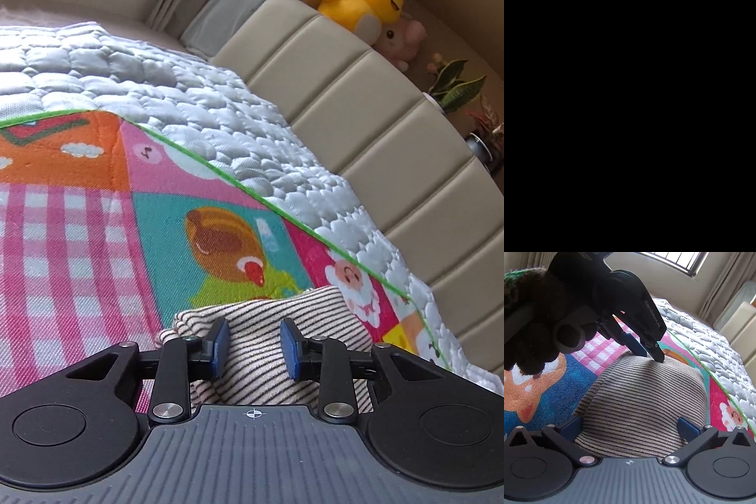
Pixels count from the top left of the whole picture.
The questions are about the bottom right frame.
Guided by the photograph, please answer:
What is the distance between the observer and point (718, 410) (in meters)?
0.272

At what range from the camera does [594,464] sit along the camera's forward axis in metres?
0.054

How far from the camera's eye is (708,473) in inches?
1.68

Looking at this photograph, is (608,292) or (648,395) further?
(648,395)

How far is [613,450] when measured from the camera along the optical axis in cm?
10.8

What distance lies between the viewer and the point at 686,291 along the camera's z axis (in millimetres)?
1301

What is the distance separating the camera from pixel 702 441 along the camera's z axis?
68 mm

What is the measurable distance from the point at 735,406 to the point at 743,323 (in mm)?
640

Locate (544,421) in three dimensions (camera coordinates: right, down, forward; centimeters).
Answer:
(-9.9, 5.0, 14.2)

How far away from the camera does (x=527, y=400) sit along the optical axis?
0.489 ft

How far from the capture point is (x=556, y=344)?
10.2 cm

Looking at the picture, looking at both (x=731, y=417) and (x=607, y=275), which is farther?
(x=731, y=417)

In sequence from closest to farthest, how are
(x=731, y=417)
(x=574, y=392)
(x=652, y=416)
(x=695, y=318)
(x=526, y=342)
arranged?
1. (x=526, y=342)
2. (x=652, y=416)
3. (x=574, y=392)
4. (x=731, y=417)
5. (x=695, y=318)

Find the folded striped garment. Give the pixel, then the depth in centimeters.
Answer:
(643,399), 14.2 centimeters

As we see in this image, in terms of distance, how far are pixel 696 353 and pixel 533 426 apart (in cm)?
45.2

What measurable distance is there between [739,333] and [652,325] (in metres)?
0.836

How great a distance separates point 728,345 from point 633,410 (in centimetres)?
77.7

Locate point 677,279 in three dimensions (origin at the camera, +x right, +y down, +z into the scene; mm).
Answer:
(505, -1057, 1216)
